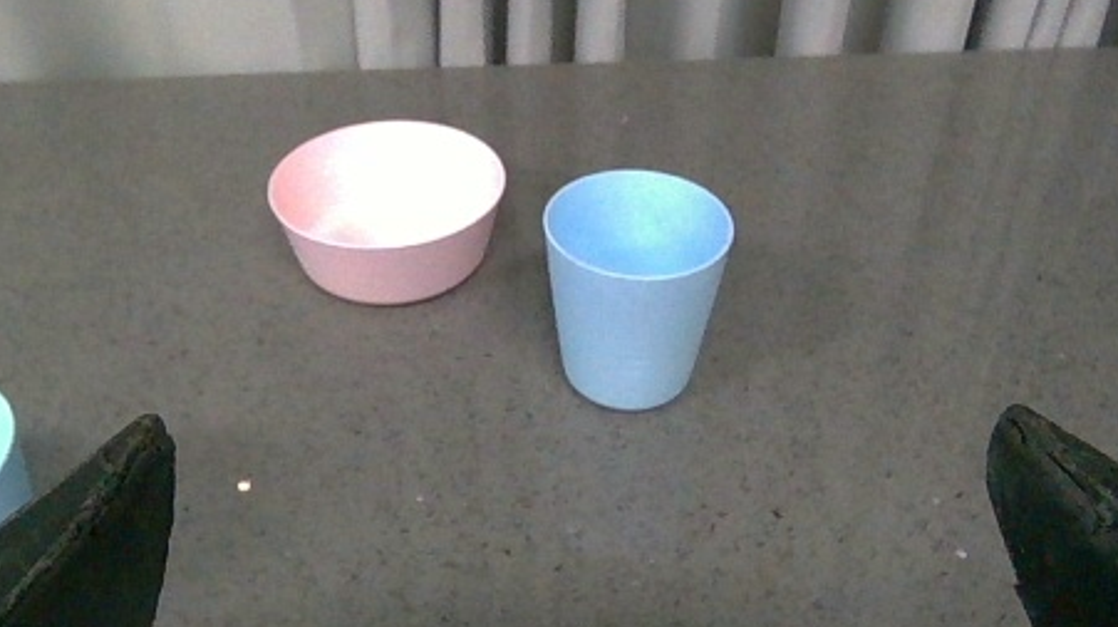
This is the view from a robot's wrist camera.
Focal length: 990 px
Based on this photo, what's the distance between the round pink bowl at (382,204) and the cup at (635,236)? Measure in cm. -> About 17.1 centimeters, straight-line.
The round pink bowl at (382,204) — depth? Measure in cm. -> 56.1 centimeters.
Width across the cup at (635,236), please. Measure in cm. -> I'd put it at 6.8 centimeters.
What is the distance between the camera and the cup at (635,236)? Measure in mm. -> About 447 millimeters.
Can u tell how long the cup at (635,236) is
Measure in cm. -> About 10.2 centimeters.
